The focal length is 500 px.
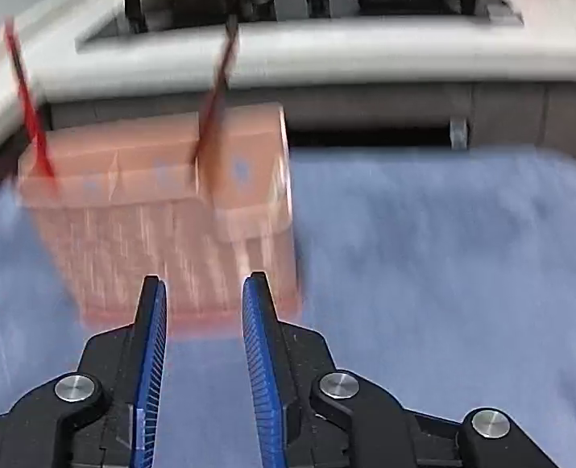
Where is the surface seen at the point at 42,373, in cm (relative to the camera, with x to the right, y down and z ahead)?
(-19.3, 11.9, 36.1)

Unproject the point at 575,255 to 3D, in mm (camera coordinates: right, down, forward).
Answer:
(263, 27, 400)

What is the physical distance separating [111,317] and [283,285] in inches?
5.71

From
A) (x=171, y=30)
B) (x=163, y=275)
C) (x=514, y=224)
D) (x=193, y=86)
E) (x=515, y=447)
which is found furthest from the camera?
(x=171, y=30)

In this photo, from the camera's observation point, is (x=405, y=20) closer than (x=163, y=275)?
No

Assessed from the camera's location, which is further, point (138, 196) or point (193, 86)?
point (193, 86)

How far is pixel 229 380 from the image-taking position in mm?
354

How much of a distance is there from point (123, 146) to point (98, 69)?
43.2 centimetres

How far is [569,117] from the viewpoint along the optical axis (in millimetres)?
671

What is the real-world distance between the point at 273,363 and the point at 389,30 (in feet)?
2.249

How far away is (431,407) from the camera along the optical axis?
32.2 cm

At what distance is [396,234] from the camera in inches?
17.62

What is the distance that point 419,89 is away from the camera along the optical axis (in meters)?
0.677

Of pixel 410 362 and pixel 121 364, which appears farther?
pixel 410 362

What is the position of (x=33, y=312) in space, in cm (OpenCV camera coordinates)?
(-22.7, 7.8, 40.9)

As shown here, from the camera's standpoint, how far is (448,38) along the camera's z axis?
64.7 cm

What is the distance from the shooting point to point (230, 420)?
1.080 ft

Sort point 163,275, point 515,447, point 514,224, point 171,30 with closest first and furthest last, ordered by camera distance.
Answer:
1. point 515,447
2. point 163,275
3. point 514,224
4. point 171,30

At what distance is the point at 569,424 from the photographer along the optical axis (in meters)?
0.291

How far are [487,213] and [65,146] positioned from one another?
37.8 centimetres

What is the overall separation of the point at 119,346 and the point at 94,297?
1.004ft

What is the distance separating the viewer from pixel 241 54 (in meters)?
0.668

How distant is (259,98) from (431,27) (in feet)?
0.927
